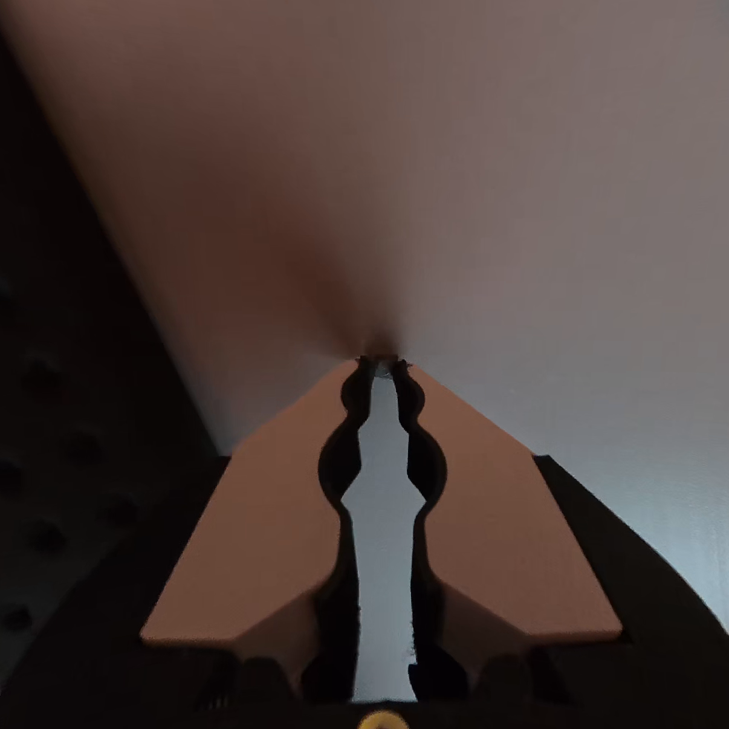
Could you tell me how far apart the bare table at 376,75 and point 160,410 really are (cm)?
11.3

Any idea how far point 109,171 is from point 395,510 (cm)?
13.6

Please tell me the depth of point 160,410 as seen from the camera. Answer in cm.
14.7

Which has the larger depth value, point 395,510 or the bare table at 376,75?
point 395,510

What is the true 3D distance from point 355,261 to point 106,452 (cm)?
9.1

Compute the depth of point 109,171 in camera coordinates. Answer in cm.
14.5

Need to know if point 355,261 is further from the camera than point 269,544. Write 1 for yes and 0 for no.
1

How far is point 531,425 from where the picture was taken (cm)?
16.5

